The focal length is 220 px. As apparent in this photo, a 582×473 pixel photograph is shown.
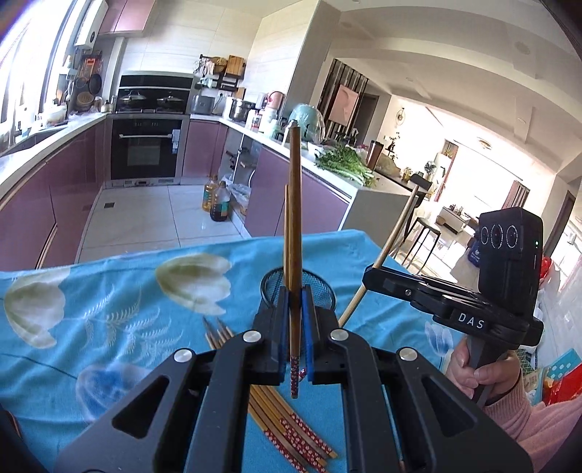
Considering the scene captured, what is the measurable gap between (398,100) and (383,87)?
501 mm

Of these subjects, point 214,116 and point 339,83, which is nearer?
point 214,116

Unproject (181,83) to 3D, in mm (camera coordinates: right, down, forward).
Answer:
(-1283, -1725, 1886)

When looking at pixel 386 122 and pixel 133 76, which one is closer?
pixel 133 76

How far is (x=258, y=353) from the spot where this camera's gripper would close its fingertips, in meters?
0.059

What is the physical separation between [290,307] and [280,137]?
145.0 cm

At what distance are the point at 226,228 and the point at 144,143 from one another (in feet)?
4.160

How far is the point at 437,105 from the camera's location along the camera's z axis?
3.196 m

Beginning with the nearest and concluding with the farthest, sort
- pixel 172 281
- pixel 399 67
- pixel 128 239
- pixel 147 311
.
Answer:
pixel 147 311, pixel 172 281, pixel 128 239, pixel 399 67

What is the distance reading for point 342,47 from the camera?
2356 millimetres

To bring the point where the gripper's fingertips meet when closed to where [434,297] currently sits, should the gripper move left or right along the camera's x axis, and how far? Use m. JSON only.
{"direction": "right", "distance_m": 0.098}

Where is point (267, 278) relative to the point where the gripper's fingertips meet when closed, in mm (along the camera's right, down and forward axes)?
(-29, 15, 124)

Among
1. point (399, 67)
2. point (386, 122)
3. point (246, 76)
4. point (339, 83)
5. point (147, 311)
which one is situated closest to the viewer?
point (147, 311)

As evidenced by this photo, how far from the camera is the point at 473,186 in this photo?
13.464 feet

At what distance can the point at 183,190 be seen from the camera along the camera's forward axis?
2167 millimetres

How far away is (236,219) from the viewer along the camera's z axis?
1862mm

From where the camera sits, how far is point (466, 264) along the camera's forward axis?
303.3cm

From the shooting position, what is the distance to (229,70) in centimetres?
214.7

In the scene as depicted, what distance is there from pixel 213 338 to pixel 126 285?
15.4 cm

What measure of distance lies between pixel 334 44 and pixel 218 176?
2.604m

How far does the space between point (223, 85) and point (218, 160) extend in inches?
42.11

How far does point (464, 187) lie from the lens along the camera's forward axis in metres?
4.324

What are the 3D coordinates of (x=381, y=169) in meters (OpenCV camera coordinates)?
(0.955, -0.721, 2.250)

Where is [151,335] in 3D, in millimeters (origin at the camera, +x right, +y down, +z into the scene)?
(-182, 129, 224)

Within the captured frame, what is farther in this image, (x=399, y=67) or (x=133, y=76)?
(x=399, y=67)

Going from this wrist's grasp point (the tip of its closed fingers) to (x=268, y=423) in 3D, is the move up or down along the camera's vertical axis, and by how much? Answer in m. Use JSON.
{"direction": "down", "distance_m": 0.171}

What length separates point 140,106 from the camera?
1614 mm
